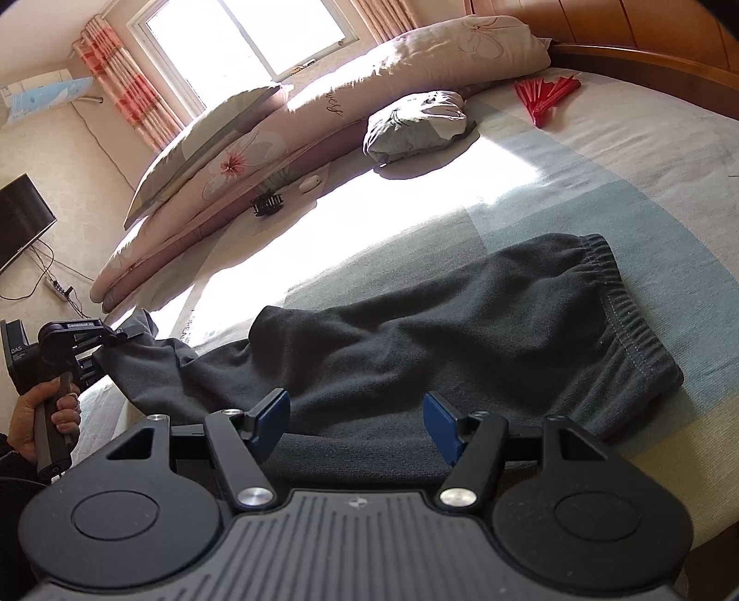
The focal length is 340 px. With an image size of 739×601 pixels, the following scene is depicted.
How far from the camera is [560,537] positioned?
0.04 metres

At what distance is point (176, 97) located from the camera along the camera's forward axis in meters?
2.05

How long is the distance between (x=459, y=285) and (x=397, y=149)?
407 mm

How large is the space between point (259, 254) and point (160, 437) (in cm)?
57.5

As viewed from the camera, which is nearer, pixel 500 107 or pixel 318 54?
pixel 500 107

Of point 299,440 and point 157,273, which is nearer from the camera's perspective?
point 299,440

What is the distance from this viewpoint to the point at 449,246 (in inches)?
12.91

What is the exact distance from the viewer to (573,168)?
1.024 ft

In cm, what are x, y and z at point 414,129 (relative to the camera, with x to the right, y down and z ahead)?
(9.8, -31.8, 51.7)

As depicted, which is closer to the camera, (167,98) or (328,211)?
(328,211)

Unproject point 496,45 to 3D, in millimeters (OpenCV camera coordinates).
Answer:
(342, -667, 598)

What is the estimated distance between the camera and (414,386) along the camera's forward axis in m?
0.22

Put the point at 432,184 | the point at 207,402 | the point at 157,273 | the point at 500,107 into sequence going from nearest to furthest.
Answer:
the point at 207,402
the point at 432,184
the point at 500,107
the point at 157,273

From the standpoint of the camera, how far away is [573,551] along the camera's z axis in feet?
0.12

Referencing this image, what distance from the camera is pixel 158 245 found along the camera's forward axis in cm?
106.5

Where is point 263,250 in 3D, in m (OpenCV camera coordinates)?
(-0.176, -0.125, 0.623)

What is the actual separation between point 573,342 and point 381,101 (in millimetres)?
774

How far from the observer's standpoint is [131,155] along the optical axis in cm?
217.9

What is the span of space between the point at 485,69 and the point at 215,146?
78.6cm

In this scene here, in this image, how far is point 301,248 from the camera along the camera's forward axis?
52.4 centimetres

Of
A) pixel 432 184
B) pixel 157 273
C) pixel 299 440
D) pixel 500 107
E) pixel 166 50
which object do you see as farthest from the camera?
pixel 166 50

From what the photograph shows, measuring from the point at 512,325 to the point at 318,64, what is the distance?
8.533ft

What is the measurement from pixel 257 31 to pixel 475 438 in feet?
9.64
